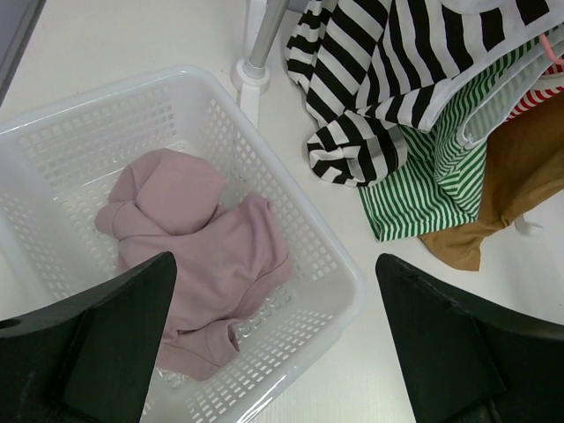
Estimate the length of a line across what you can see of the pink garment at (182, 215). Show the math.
Real size ≈ 21.4 cm
Endpoints: (154, 151), (231, 324)
Size in the image = sqrt((231 - 154)^2 + (324 - 151)^2) = 189 px
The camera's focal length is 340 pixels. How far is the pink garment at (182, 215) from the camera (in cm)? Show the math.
Depth = focal length * real size / size in the image = 340 * 21.4 / 189 = 38.5 cm
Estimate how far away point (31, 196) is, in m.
0.36
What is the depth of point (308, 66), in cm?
55.5
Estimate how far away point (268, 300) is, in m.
0.43
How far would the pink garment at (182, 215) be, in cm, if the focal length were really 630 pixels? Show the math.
Depth = focal length * real size / size in the image = 630 * 21.4 / 189 = 71.3 cm
